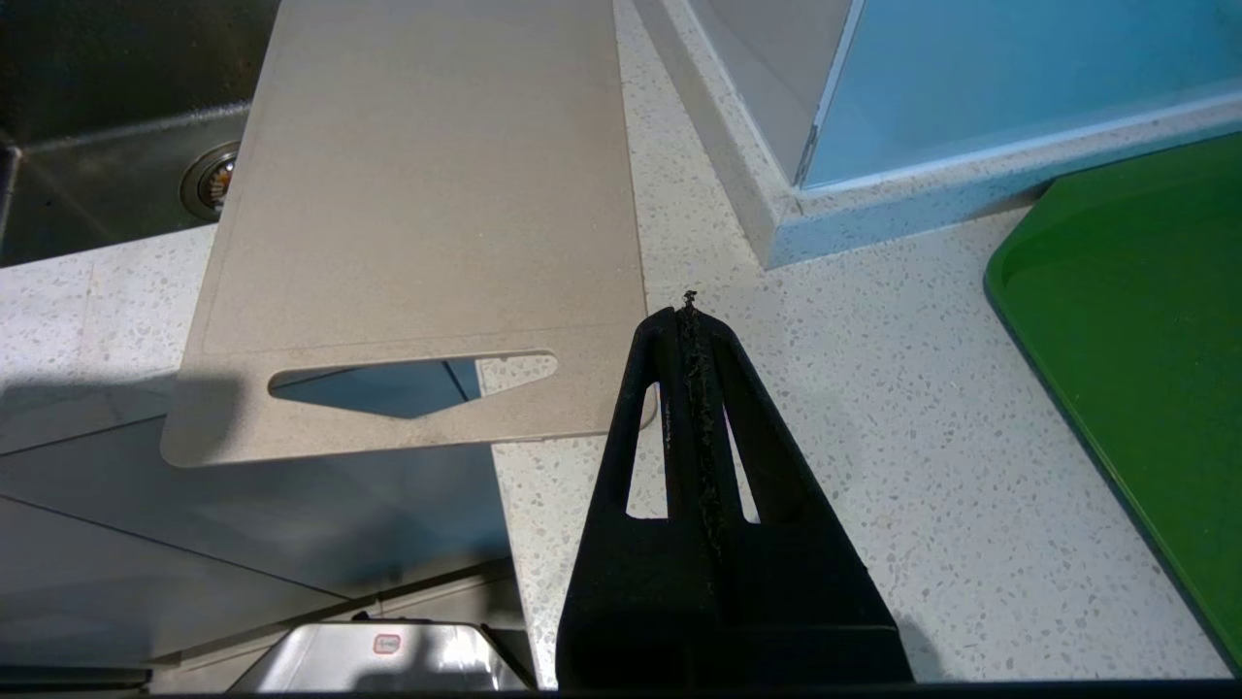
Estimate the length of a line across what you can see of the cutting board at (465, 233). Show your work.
Actual span ≈ 26.1 cm
Opposite edges: (216, 233), (637, 233)
Apparent span = 637 − 216 = 421 px
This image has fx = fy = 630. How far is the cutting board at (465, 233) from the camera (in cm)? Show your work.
Depth = focal length × actual span ÷ apparent span = 630 × 26.1 ÷ 421 = 39.1 cm
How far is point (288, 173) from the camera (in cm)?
41.0
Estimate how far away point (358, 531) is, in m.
0.701
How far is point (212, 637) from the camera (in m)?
0.977
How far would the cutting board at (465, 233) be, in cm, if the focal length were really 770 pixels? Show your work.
Depth = focal length × actual span ÷ apparent span = 770 × 26.1 ÷ 421 = 47.7 cm
